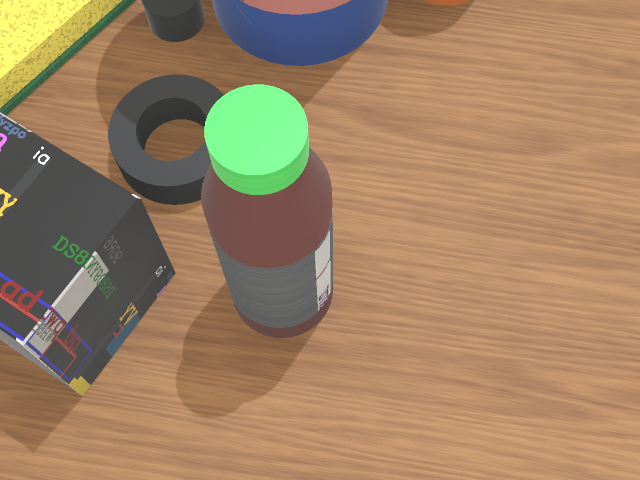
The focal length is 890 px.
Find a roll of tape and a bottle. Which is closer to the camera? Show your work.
Roll of tape: pixel (148, 116), depth ≈ 40.5 cm
Bottle: pixel (269, 210), depth ≈ 27.3 cm
Depths: 27.3 < 40.5
Answer: bottle
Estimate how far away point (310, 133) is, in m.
0.41
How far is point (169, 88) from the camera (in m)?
0.40
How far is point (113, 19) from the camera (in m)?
0.44
